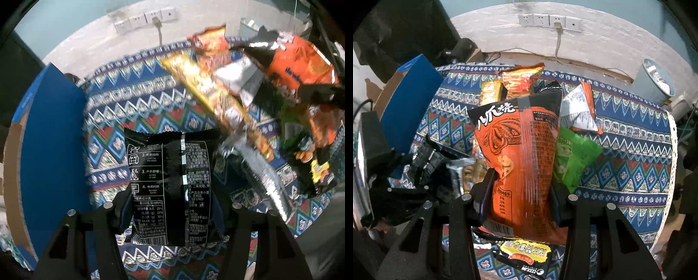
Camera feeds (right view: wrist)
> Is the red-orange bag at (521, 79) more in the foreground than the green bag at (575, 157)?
nope
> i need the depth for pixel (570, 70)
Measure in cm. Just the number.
67.7
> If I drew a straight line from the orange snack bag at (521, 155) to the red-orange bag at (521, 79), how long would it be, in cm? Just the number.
13.2
